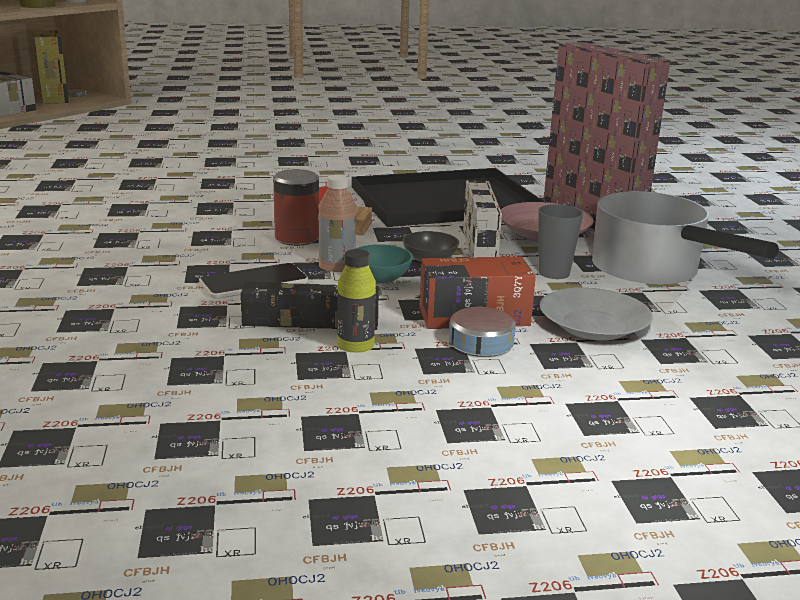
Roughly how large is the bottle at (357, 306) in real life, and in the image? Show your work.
True span ≈ 13.2 cm
Edge pixels: (357, 249), (357, 352)
Apparent span = 352 - 249 = 103 px
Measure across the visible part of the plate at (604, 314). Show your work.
True span ≈ 14.4 cm
Edge pixels: (545, 314), (652, 314)
Apparent span = 652 - 545 = 107 px
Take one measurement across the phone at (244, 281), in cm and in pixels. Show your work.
True span ≈ 14.8 cm
Edge pixels: (204, 288), (302, 272)
Apparent span = √((302 - 204)² + (288 - 272)²) = 99 px
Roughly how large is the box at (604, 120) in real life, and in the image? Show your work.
True span ≈ 28.4 cm
Edge pixels: (590, 215), (615, 49)
Apparent span = √((615 - 590)² + (215 - 49)²) = 168 px
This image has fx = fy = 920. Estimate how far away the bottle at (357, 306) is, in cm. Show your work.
Distance = focal length × true span / apparent span = 920 × 13.2 / 103 = 117.9 cm
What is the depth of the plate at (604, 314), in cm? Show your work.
Distance = focal length × true span / apparent span = 920 × 14.4 / 107 = 123.8 cm
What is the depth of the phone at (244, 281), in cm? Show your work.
Distance = focal length × true span / apparent span = 920 × 14.8 / 99 = 137.5 cm
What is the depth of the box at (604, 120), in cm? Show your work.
Distance = focal length × true span / apparent span = 920 × 28.4 / 168 = 155.5 cm
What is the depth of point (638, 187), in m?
1.55
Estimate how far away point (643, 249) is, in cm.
138.4
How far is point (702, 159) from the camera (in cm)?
207.6
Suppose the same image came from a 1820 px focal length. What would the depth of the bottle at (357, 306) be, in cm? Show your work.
Distance = focal length × true span / apparent span = 1820 × 13.2 / 103 = 233.2 cm
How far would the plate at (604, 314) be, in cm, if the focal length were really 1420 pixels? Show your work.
Distance = focal length × true span / apparent span = 1420 × 14.4 / 107 = 191.1 cm
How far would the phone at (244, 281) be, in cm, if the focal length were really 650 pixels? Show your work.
Distance = focal length × true span / apparent span = 650 × 14.8 / 99 = 97.2 cm
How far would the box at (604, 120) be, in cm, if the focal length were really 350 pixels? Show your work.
Distance = focal length × true span / apparent span = 350 × 28.4 / 168 = 59.2 cm
